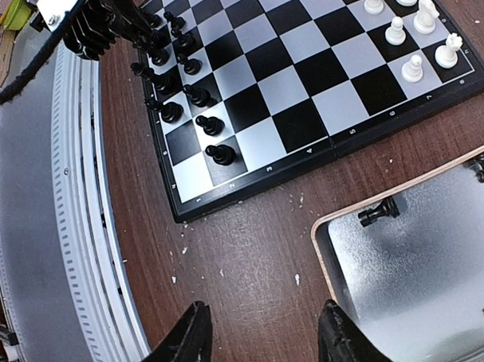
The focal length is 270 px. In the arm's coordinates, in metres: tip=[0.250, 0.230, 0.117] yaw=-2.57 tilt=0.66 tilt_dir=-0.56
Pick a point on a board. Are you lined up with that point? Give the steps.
Board: at (300, 75)
Going straight down, the gripper lands at: (308, 264)
Error right in the picture: about 0.004 m
Error up in the picture: about 0.140 m
Picture right, in the arm's axes = (cos(yaw), sin(yaw)) = (cos(-2.57), sin(-2.57)) = (-0.841, -0.541)
Picture up, in the arm's axes = (-sin(yaw), cos(yaw)) = (0.541, -0.841)
Move = error right * picture right + error up * picture up = 0.004 * (-0.841, -0.541) + 0.140 * (0.541, -0.841) = (0.072, -0.120) m
Target = tip + move = (0.250, 0.230) + (0.072, -0.120) = (0.322, 0.110) m
Length of the move = sqrt(0.072^2 + (-0.120)^2) = 0.140 m
Lined up (within 0.02 m)? 0.140 >= 0.02, so no
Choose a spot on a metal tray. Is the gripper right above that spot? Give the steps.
Metal tray: at (415, 276)
Going straight down, the gripper lands at: (308, 264)
Error right in the picture: about 0.081 m
Error up in the picture: about -0.013 m
Picture right, in the arm's axes = (cos(yaw), sin(yaw)) = (cos(-2.57), sin(-2.57)) = (-0.841, -0.541)
Picture up, in the arm's axes = (-sin(yaw), cos(yaw)) = (0.541, -0.841)
Move = error right * picture right + error up * picture up = 0.081 * (-0.841, -0.541) + (-0.013) * (0.541, -0.841) = (-0.075, -0.033) m
Target = tip + move = (0.250, 0.230) + (-0.075, -0.033) = (0.175, 0.197) m
Length of the move = sqrt((-0.075)^2 + (-0.033)^2) = 0.082 m
Lined up (within 0.02 m)? 0.082 >= 0.02, so no
